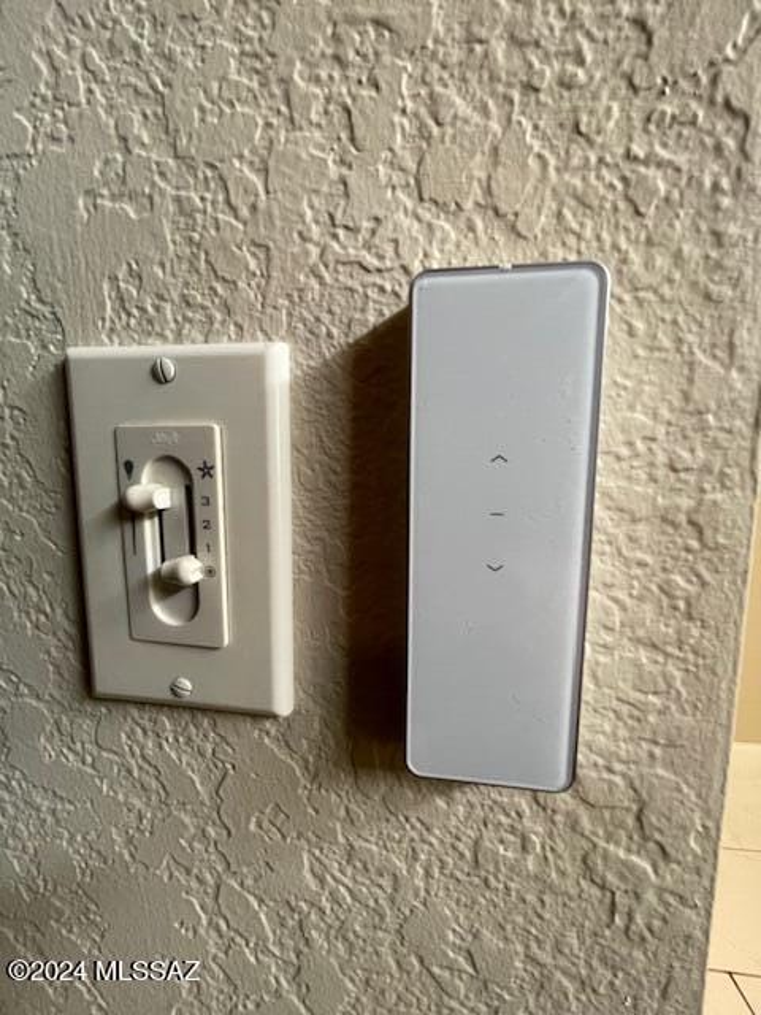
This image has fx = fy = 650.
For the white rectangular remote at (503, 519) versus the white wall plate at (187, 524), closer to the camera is the white rectangular remote.
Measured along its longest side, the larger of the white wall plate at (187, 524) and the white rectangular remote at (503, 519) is the white rectangular remote.
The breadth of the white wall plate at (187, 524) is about 0.068 meters.
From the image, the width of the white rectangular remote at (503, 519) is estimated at 0.048 meters.
